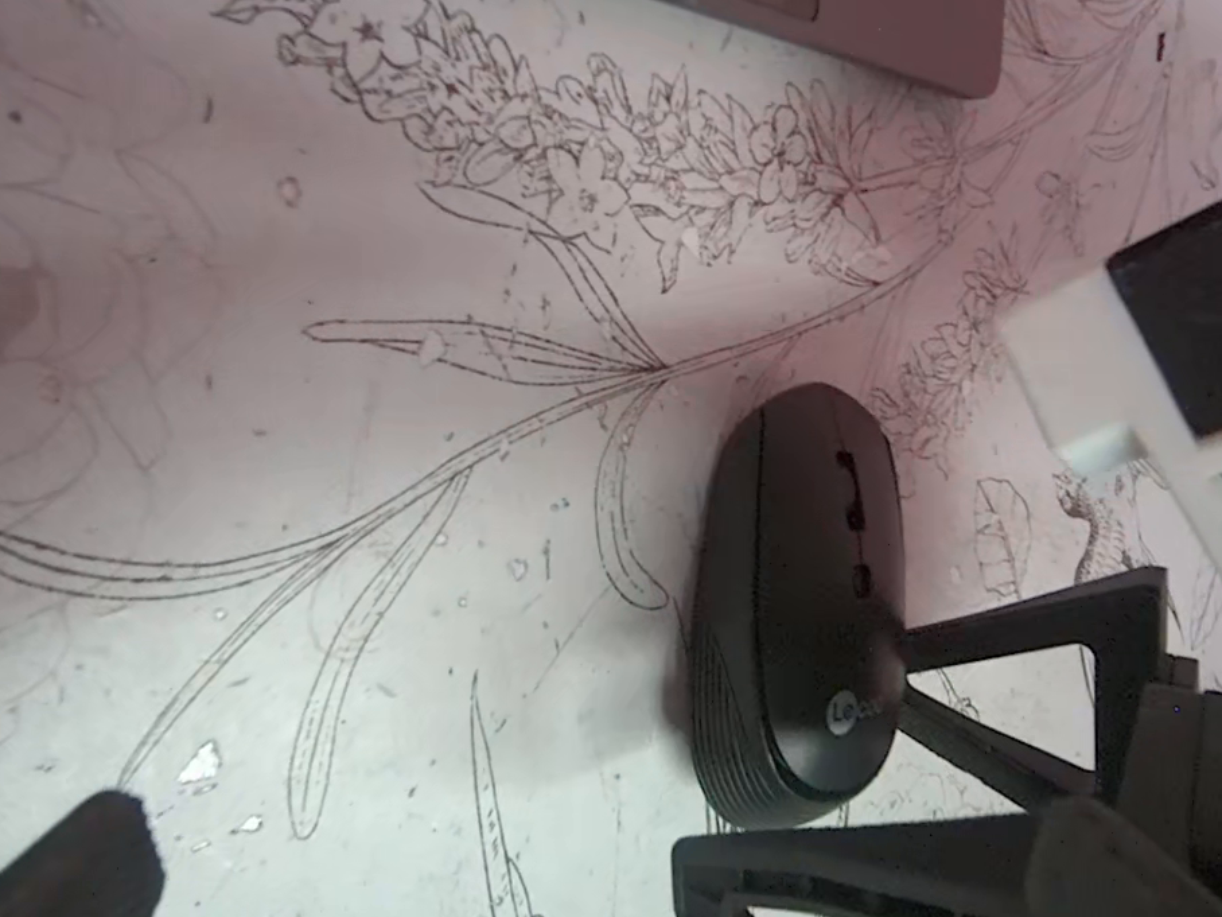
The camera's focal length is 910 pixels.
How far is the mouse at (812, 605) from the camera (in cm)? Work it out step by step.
Real size ≈ 5.0 cm
Opposite edges: (684, 609), (897, 603)
Apparent size = √((897 - 684)² + (609 - 603)²) = 213 px
Distance = focal length × real size / apparent size = 910 × 5.0 / 213 = 21.4 cm
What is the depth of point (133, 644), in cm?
14.2
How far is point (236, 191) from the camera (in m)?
0.15
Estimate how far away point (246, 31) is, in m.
0.15
